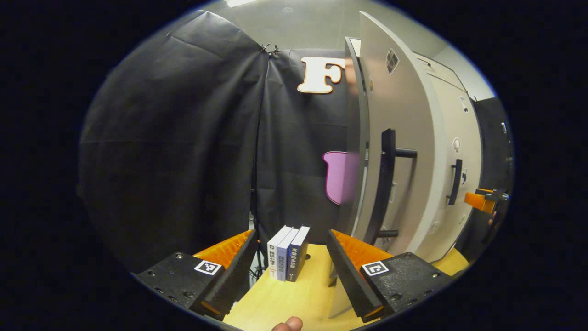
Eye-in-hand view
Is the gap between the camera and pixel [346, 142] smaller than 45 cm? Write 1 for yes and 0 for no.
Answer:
0
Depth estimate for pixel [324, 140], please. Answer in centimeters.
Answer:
The distance between the lens and pixel [324, 140] is 62.9 cm.
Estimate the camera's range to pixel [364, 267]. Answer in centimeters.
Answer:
The camera is separated from pixel [364, 267] by 6.1 cm.
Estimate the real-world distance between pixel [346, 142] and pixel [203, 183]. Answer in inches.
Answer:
The segment joining pixel [346, 142] and pixel [203, 183] has a length of 23.0 in.
